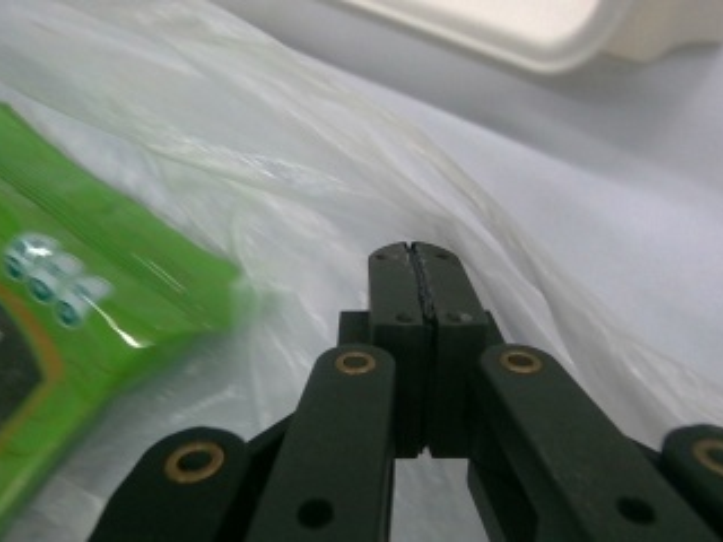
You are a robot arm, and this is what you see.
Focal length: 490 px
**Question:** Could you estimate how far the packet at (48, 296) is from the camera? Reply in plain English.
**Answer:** The packet at (48, 296) sits 108 millimeters from the camera.

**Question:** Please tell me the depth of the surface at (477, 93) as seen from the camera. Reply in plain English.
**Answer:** The camera depth at the surface at (477, 93) is 136 millimeters.

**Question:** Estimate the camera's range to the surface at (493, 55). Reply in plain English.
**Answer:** The surface at (493, 55) sits 116 millimeters from the camera.

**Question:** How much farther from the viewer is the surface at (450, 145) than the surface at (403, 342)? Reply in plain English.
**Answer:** How much farther the surface at (450, 145) is than the surface at (403, 342) from the camera: 54 millimeters.

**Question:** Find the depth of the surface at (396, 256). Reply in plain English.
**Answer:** From the lens, the surface at (396, 256) is about 100 millimeters away.

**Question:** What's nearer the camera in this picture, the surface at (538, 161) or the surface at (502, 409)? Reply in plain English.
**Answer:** In the comparison between the surface at (538, 161) and the surface at (502, 409), the closer to the camera is the surface at (502, 409).

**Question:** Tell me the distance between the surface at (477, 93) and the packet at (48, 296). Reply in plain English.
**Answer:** The 3D distance between the surface at (477, 93) and the packet at (48, 296) comes to 118 millimeters.

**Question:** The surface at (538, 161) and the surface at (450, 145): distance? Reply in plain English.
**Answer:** The direct distance between the surface at (538, 161) and the surface at (450, 145) works out to 23 millimeters.

